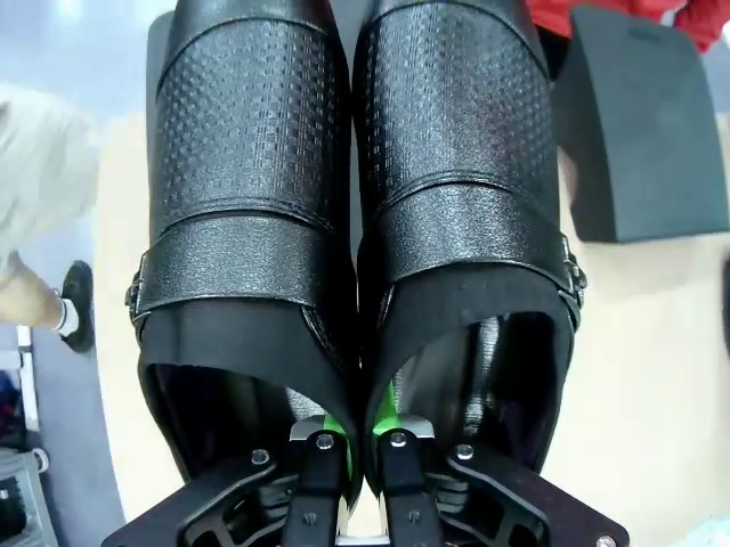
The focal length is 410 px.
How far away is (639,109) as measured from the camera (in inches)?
11.43

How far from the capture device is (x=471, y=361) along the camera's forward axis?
5.62 inches

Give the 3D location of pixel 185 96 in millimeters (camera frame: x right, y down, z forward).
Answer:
(-56, -61, 118)

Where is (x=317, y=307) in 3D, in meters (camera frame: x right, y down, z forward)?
(-0.010, 0.007, 0.112)

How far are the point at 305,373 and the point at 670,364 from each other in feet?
1.594

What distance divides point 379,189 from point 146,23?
72.98 inches

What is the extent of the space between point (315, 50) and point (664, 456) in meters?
0.534

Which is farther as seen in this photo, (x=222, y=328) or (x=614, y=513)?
(x=614, y=513)

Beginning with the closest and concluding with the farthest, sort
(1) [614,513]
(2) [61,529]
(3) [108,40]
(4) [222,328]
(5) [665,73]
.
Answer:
(4) [222,328], (5) [665,73], (1) [614,513], (2) [61,529], (3) [108,40]

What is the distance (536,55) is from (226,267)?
133 millimetres

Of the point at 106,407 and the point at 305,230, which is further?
the point at 106,407

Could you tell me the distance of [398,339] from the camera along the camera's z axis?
10.9 cm

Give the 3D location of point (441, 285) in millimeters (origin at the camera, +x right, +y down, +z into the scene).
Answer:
(23, 1, 107)

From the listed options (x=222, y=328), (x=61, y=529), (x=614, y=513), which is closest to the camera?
(x=222, y=328)

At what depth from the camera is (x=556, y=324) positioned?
109 millimetres

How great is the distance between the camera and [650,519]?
347 millimetres

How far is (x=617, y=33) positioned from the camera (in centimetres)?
28.0

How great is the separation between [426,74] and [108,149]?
0.365 m

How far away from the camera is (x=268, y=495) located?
102 millimetres

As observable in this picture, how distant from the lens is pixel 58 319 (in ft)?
3.487

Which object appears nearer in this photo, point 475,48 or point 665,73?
point 475,48

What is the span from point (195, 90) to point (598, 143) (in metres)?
0.328

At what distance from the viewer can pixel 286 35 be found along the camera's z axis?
12.0 centimetres
